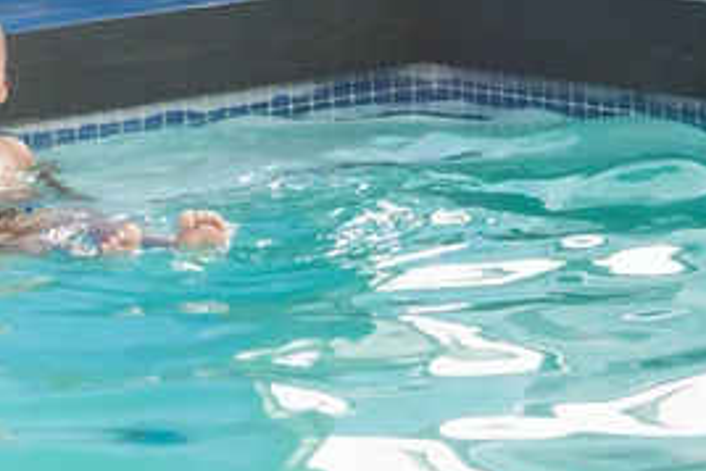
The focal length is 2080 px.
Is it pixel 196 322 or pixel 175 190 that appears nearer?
pixel 196 322

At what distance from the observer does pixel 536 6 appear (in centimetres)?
598

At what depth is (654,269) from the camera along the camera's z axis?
4.03 m

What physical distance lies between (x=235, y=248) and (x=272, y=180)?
29.9 inches

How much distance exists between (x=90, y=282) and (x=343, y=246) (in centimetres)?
56

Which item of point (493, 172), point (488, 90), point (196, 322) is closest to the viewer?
point (196, 322)

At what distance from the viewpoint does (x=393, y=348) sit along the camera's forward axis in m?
3.57

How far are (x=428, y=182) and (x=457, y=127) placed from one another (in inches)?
32.8

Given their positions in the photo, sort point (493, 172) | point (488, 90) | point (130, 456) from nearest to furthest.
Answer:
1. point (130, 456)
2. point (493, 172)
3. point (488, 90)

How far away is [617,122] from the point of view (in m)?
5.56

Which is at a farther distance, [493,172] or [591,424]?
[493,172]

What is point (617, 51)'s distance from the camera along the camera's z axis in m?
5.69

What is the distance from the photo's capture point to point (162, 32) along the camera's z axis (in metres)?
6.00

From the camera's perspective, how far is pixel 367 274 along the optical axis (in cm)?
412

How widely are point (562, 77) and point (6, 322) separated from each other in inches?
97.3

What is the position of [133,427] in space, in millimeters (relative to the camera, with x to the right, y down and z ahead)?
(-340, 297, 3201)

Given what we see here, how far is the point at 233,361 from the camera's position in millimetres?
3544

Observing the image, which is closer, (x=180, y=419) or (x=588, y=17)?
(x=180, y=419)

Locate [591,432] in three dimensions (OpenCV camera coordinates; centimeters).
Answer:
(35, 29, 305)

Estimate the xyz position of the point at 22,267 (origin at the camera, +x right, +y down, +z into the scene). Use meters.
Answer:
(-0.68, 0.06, 4.28)

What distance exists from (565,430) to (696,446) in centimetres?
20

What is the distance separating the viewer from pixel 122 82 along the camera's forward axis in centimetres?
595

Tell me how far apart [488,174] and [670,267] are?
3.53 ft
